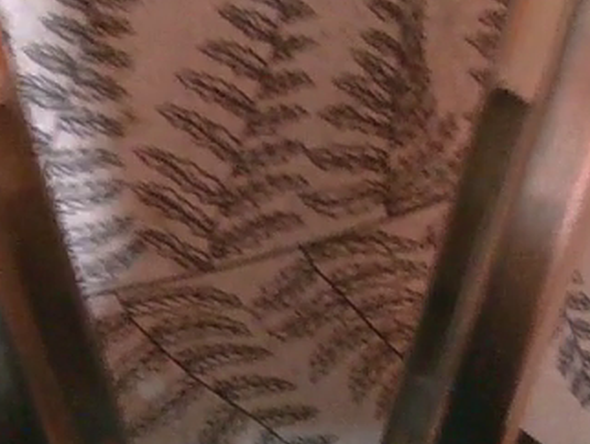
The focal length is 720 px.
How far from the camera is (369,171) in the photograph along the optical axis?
0.086m

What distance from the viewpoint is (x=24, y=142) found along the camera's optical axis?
7.9 centimetres

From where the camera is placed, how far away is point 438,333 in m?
0.089

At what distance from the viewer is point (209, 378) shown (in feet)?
0.314

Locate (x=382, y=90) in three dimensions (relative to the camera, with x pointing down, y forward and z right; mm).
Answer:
(-15, 83, 10)

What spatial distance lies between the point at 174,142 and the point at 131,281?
19 mm

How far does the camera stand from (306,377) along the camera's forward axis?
9.6 cm

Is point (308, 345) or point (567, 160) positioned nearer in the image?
point (567, 160)

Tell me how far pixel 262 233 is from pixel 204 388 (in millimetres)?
24

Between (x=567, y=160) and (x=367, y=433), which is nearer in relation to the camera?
(x=567, y=160)

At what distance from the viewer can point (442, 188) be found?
0.286 ft

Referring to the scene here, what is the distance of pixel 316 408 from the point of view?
9.7 cm

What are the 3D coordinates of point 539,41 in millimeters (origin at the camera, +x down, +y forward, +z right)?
(-20, 80, 27)

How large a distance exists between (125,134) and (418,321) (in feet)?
0.143

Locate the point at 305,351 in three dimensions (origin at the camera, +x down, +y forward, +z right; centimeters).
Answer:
(1.7, 9.4, 0.1)

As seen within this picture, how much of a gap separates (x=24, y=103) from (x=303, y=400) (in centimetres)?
5.2

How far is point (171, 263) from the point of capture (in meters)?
0.090

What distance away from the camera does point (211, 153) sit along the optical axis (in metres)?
0.085
